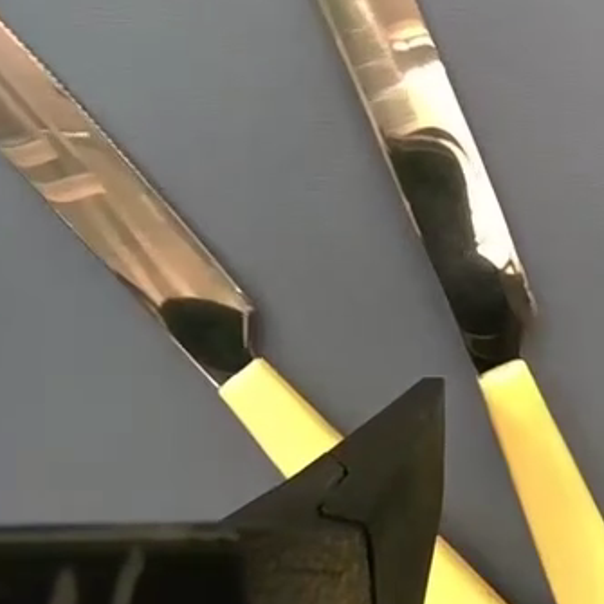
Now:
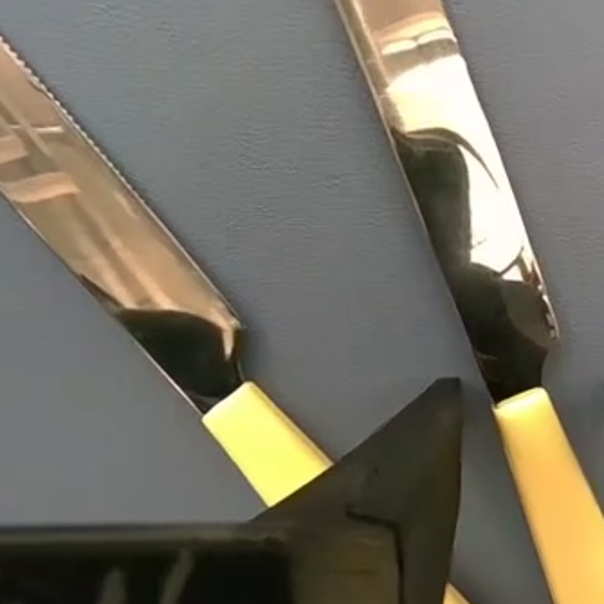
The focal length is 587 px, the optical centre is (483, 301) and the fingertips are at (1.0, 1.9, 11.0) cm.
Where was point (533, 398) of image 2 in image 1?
[514, 370]
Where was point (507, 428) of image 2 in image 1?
[492, 399]
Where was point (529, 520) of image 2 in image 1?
[518, 495]
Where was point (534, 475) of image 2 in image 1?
[519, 448]
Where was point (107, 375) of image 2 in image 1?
[137, 356]
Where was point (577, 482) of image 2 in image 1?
[563, 457]
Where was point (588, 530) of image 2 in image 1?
[578, 512]
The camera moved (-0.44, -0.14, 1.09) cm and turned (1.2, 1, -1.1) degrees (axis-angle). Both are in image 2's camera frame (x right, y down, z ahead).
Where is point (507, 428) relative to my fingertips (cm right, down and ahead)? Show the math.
Same point in image 1: (492, 399)
Lens distortion: small
Without the rotation = (492, 399) rotated by (-1.2, -1, 1.1) degrees = (480, 412)
Parallax in x = 480 - 507 = -27 px
Pixels from centre = 480 - 483 = -3 px
Depth = (focal length · move right - pixels from centre · move ahead) / parallax = (587 · (-0.44) - (-3) · 1.09) / (-27) = (-258.28 - (-3.27)) / (-27) = -255.01 / (-27) = 9.4 cm
Right of the camera = (x - centre x) · depth / focal length = (507 - 483) · 9.4 / 587 = 0.4 cm
Down from the camera = (y - centre y) · depth / focal length = (428 - 301) · 9.4 / 587 = 2.0 cm
Offset = (right, down, depth) - fingertips = (0.4, 2.0, 9.4) - (1.0, 1.9, 11.0) = (-0.6, 0.1, -1.6) cm
Between the fingers? yes
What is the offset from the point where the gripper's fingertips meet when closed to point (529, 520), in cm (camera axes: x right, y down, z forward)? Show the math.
Same point in image 1: (518, 495)
Lens distortion: small
Without the rotation = (518, 495) rotated by (-1.2, -1, 1.1) degrees = (504, 509)
Parallax in x = 504 - 529 = -25 px
Pixels from centre = 504 - 483 = 21 px
Depth = (focal length · move right - pixels from centre · move ahead) / parallax = (587 · (-0.44) - 21 · 1.09) / (-25) = (-258.28 - 22.89) / (-25) = -281.17 / (-25) = 11.2 cm
Right of the camera = (x - centre x) · depth / focal length = (529 - 483) · 11.2 / 587 = 0.9 cm
Down from the camera = (y - centre y) · depth / focal length = (520 - 301) · 11.2 / 587 = 4.2 cm
Offset = (right, down, depth) - fingertips = (0.9, 4.2, 11.2) - (1.0, 1.9, 11.0) = (-0.1, 2.3, 0.2) cm
Between the fingers? no
